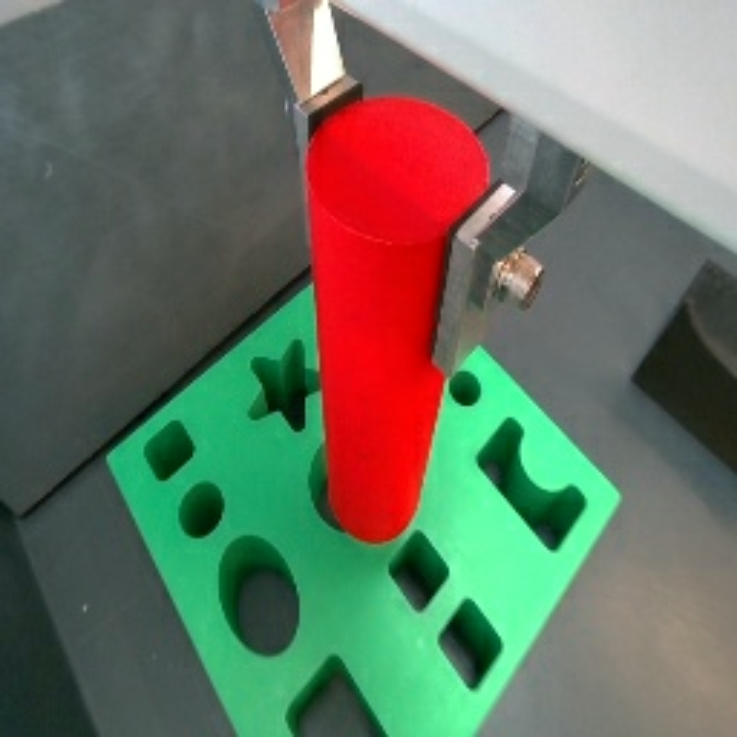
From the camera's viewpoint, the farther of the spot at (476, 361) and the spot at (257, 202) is the spot at (257, 202).
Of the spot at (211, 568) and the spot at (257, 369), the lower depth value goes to the spot at (211, 568).
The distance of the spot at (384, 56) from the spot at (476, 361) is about 282 mm.
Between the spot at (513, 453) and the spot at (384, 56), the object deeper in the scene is the spot at (384, 56).
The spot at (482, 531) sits 264 mm from the camera.
